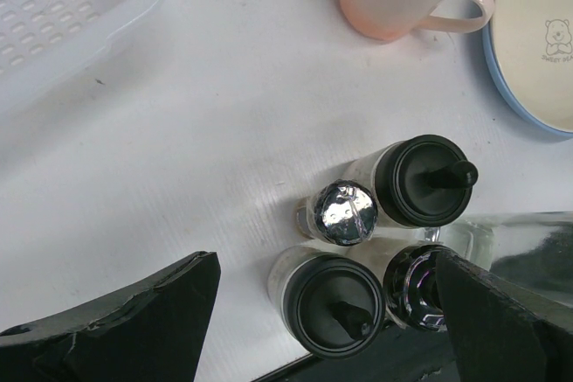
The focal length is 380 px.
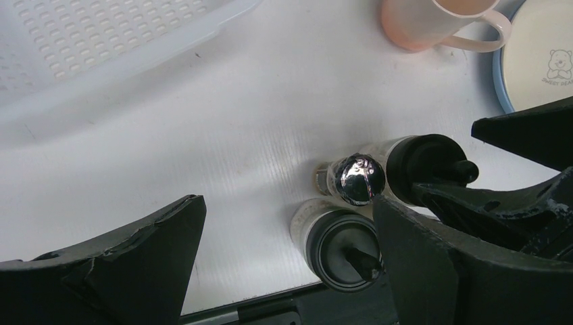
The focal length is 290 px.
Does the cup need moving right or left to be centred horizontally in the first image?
left
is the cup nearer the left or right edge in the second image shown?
right
